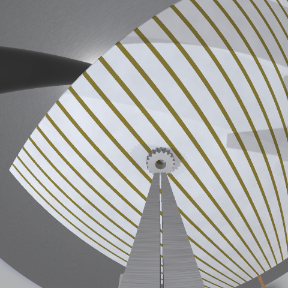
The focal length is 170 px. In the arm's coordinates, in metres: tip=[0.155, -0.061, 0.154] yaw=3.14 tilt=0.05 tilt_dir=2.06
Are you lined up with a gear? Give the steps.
Gear: at (160, 156)
Going straight down, the gripper lands at: (157, 136)
Gap right in the image ≈ 0.003 m
Gap up in the image ≈ -0.022 m
Image right, in the arm's axes = (cos(yaw), sin(yaw)) = (cos(3.14), sin(3.14)) = (-1.000, 0.002)
Image up, in the arm's axes = (-sin(yaw), cos(yaw)) = (-0.002, -1.000)
Move = gap right * image right + gap up * image up = 0.003 * (-1.000, 0.002) + (-0.022) * (-0.002, -1.000) = (-0.003, 0.022) m
New position = tip + move = (0.155, -0.061) + (-0.003, 0.022) = (0.152, -0.039) m
Distance to move = sqrt((-0.003)^2 + 0.022^2) = 0.022 m
Lined up (within 0.02 m)? 0.022 >= 0.02, so no
